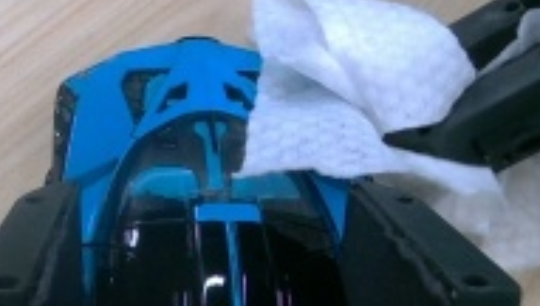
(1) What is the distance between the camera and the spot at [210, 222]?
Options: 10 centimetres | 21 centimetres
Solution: 10 centimetres
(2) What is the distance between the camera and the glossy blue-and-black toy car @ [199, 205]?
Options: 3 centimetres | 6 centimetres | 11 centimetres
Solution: 11 centimetres
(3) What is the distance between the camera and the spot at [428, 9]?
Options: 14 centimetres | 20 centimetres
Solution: 20 centimetres
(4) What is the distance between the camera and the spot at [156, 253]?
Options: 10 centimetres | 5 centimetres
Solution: 10 centimetres
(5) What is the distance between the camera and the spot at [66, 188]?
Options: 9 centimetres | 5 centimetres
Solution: 9 centimetres
